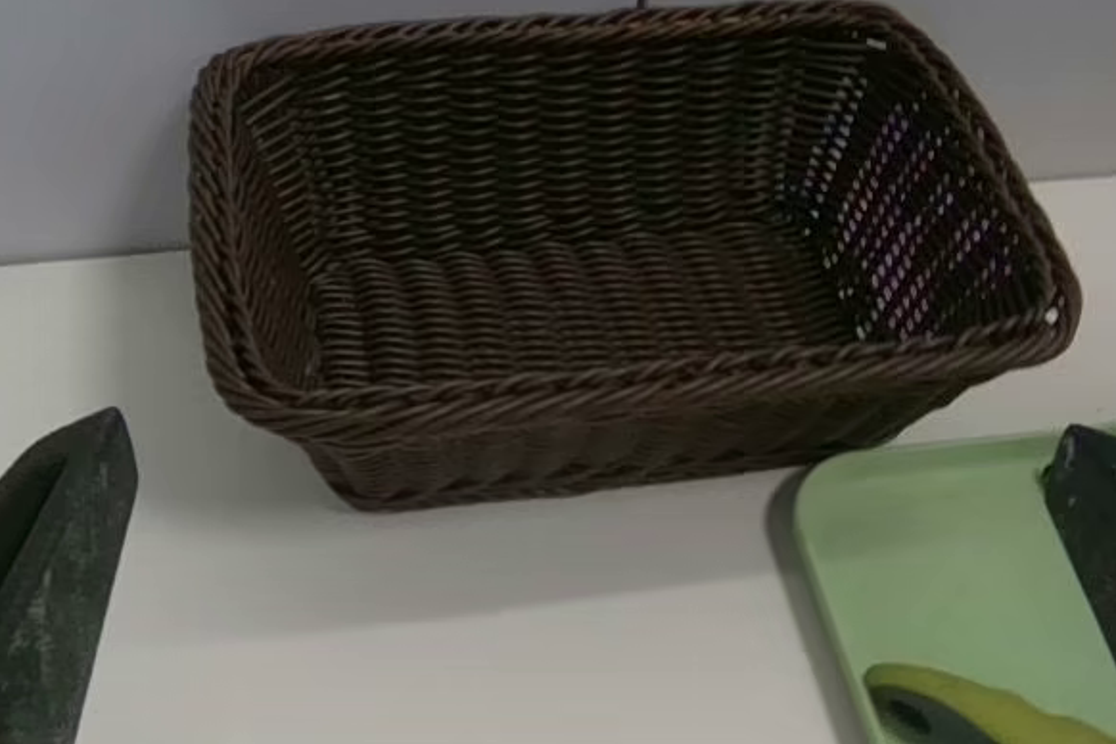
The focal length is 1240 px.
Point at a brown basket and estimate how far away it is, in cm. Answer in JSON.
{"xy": [629, 246], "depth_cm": 55.8}
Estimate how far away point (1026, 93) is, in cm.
57.0
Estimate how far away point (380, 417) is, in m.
0.38
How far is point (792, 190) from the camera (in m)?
0.56
